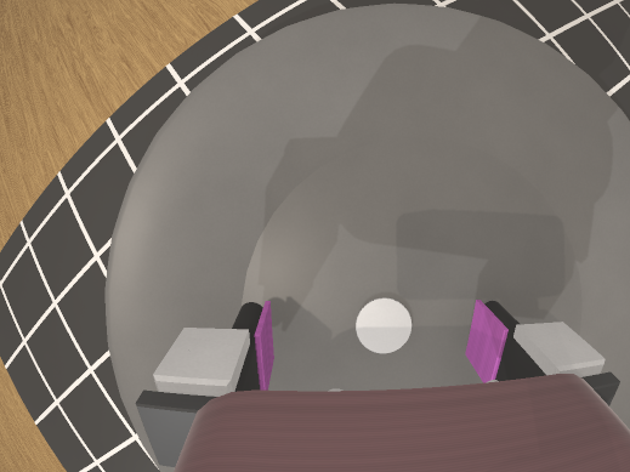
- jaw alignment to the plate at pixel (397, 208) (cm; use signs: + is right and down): (1.0, -4.1)
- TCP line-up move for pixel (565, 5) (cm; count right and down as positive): (11.4, -15.8)
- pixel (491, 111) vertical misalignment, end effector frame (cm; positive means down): -8.2
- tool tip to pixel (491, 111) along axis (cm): 2.5
